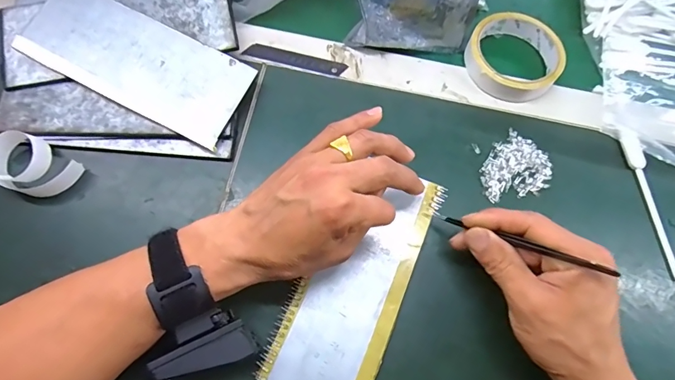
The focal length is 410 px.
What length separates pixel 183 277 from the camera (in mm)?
260

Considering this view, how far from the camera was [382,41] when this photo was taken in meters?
0.383

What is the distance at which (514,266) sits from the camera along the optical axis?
0.930 ft

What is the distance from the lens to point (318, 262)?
0.280m

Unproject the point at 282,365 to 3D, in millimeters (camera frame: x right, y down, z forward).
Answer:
(-41, 132, 306)

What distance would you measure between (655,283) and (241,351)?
0.343 m

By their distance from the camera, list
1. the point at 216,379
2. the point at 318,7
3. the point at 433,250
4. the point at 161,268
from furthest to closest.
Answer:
1. the point at 318,7
2. the point at 433,250
3. the point at 216,379
4. the point at 161,268

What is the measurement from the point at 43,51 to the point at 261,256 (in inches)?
11.01

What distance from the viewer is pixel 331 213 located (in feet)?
0.832

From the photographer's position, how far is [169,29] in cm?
36.7

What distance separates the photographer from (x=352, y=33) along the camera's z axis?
39.4 cm

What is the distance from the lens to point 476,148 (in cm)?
37.3

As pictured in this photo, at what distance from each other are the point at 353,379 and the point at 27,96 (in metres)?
0.362

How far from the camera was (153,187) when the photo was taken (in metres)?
0.348

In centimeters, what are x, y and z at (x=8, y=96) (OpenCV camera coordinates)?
(-28.4, -8.1, 35.0)

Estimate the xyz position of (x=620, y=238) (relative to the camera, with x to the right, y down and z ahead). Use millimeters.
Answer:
(246, 42, 353)

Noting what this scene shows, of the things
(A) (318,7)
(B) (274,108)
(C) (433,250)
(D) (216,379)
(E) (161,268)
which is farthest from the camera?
(A) (318,7)

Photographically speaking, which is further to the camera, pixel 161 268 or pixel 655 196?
pixel 655 196

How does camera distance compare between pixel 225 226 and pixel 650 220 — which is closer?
pixel 225 226

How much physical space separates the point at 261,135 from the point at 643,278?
0.353 metres

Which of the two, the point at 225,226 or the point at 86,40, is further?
the point at 86,40

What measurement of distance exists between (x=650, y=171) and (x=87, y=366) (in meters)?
0.477

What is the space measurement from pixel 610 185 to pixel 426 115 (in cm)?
17.9
